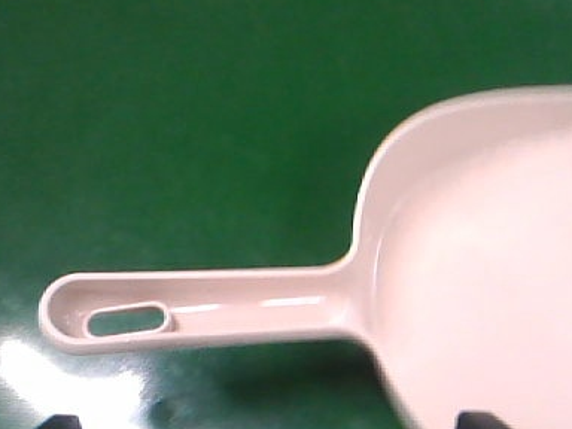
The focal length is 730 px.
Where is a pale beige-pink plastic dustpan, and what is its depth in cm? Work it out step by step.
Pixel: (504, 283)
Edge pixels: (404, 418), (507, 90)
Apparent size = sqrt((507 - 404)^2 + (418 - 90)^2) = 344 px
Physical size: about 17.9 cm
Depth = focal length * physical size / apparent size = 730 * 17.9 / 344 = 38.0 cm
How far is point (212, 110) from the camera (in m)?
0.419
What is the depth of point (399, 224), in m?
0.378
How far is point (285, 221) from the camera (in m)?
0.389
